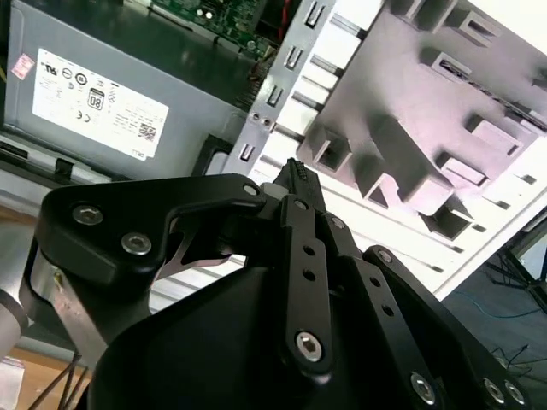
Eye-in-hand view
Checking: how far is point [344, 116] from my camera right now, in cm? Approximately 35.3 cm.
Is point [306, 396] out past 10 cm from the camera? no
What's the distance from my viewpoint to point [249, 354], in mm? Around 66 mm.
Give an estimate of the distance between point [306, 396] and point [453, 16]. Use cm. The distance is about 34.5 cm.
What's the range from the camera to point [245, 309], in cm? 7.6 cm from the camera.
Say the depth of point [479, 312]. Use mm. 1693 mm or so.
